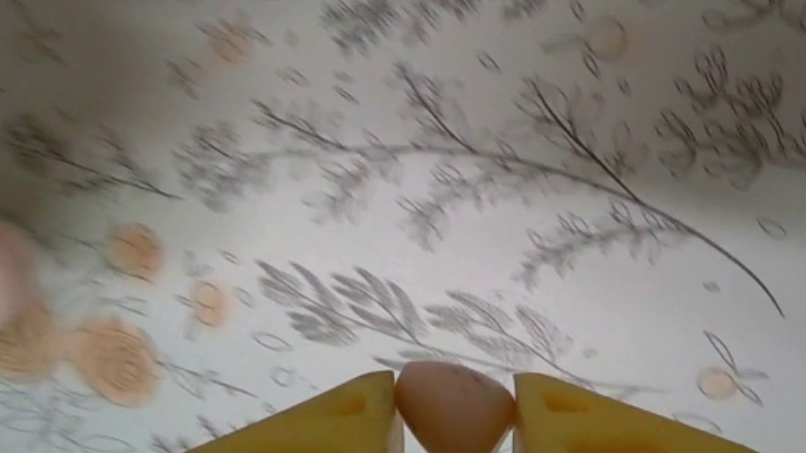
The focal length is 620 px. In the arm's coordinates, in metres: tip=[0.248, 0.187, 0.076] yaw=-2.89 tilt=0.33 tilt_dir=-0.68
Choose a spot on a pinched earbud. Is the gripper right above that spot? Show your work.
Pinched earbud: at (453, 404)
Going straight down, the gripper lands at: (455, 403)
Offset right in the picture ≈ 0.001 m
Offset up in the picture ≈ 0.005 m
Picture right, in the arm's axes = (cos(yaw), sin(yaw)) = (cos(-2.89), sin(-2.89)) = (-0.969, -0.249)
Picture up, in the arm's axes = (-sin(yaw), cos(yaw)) = (0.249, -0.969)
Move = offset right * picture right + offset up * picture up = 0.001 * (-0.969, -0.249) + 0.005 * (0.249, -0.969) = (0.000, -0.005) m
New position = tip + move = (0.248, 0.187) + (0.000, -0.005) = (0.248, 0.182) m
Length of the move = sqrt(0.000^2 + (-0.005)^2) = 0.005 m
Lined up (within 0.02 m)? 0.005 < 0.02, so yes
